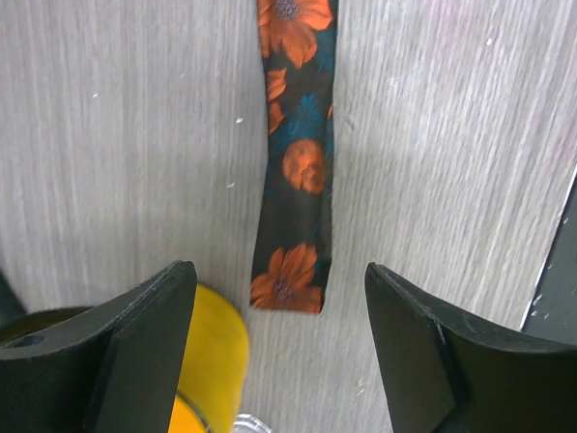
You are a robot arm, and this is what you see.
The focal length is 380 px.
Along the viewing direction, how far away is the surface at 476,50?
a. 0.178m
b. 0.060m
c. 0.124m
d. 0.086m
a
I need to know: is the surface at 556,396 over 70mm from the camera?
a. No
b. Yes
a
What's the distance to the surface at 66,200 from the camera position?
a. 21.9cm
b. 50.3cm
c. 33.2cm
a
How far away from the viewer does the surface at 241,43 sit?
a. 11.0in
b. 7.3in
b
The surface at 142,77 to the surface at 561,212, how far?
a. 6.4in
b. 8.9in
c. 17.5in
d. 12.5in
b
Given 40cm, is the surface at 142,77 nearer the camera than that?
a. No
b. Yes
b
